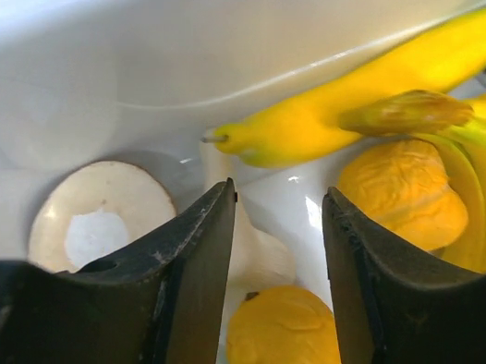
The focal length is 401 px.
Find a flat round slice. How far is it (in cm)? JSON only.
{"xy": [93, 214], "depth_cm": 19.1}
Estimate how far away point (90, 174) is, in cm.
20.2
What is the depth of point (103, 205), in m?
0.193
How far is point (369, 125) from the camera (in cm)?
16.4
